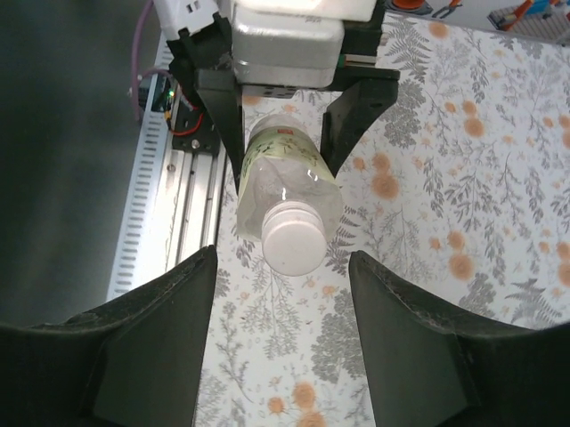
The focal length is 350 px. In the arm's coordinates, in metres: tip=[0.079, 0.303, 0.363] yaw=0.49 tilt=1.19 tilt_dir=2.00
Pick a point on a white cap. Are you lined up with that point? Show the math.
White cap: pixel (293, 245)
Where the gripper would land if lowered straight down: (278, 261)
Error right in the picture ≈ 0.006 m
Error up in the picture ≈ 0.007 m
Picture right, in the arm's axes = (cos(yaw), sin(yaw)) = (cos(0.49), sin(0.49)) = (0.882, 0.471)
Picture up, in the arm's axes = (-sin(yaw), cos(yaw)) = (-0.471, 0.882)
Move = error right × picture right + error up × picture up = 0.006 × (0.882, 0.471) + 0.007 × (-0.471, 0.882) = (0.002, 0.009) m
Goal = tip + move = (0.079, 0.303) + (0.002, 0.009) = (0.081, 0.312) m
Distance to move = √(0.002² + 0.009²) = 0.009 m
Lined up (within 0.02 m)? 0.009 < 0.02, so yes
